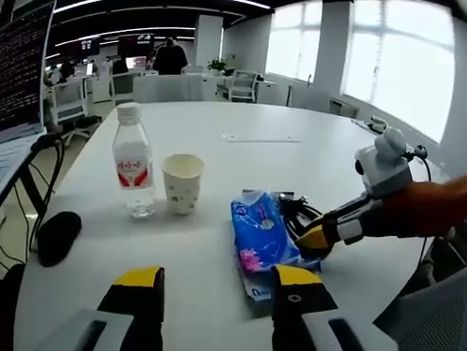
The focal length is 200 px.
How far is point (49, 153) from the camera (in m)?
1.976
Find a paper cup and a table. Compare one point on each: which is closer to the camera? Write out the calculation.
Paper cup: pixel (182, 183), depth ≈ 27.0 cm
Table: pixel (287, 151), depth ≈ 57.6 cm
Comparison: 27.0 < 57.6
Answer: paper cup
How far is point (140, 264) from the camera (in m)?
0.228
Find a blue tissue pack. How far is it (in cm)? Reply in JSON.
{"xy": [257, 240], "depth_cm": 24.8}
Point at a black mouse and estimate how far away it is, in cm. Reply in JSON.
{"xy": [58, 238], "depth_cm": 21.2}
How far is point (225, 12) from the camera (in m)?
4.104
